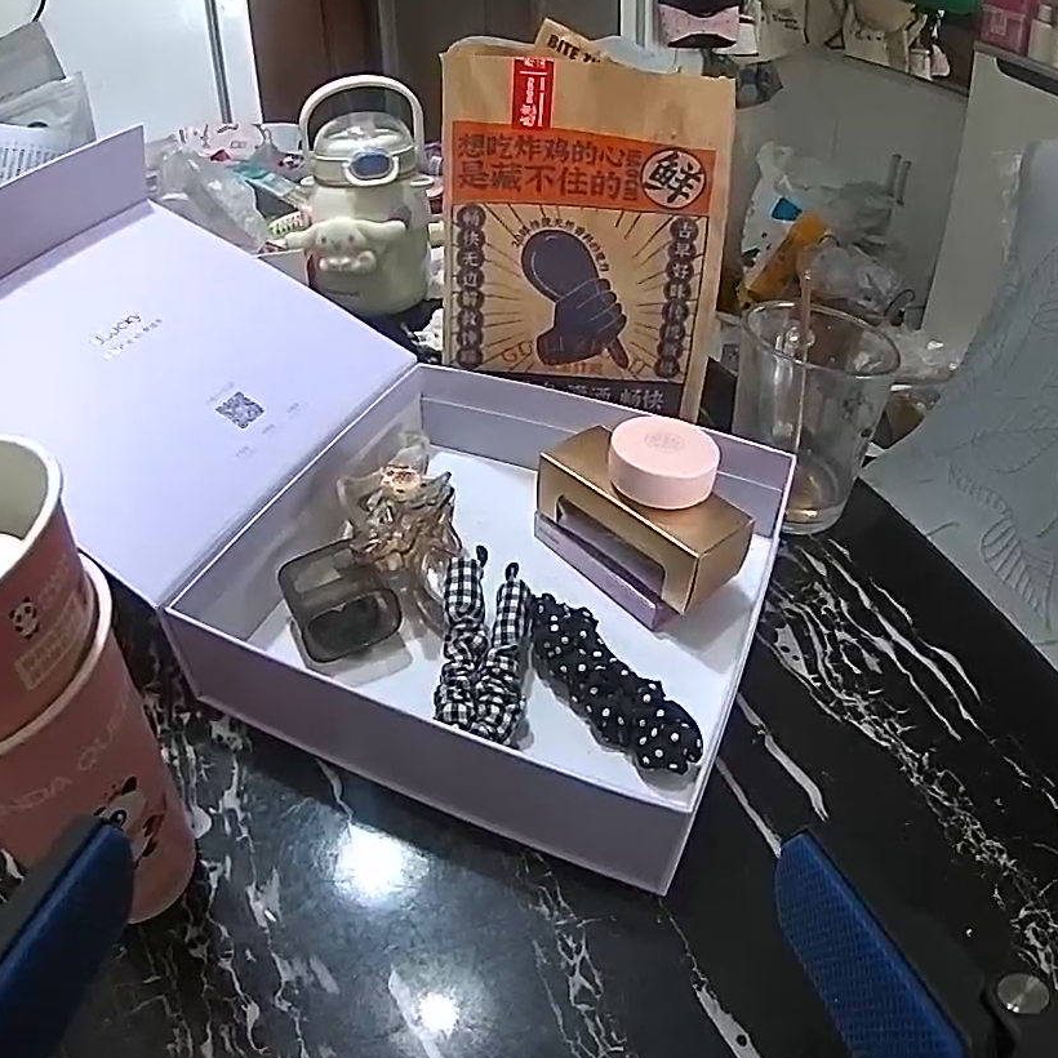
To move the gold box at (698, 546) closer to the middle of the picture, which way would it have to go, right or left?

Left.

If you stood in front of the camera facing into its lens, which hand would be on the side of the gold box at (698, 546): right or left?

Left.

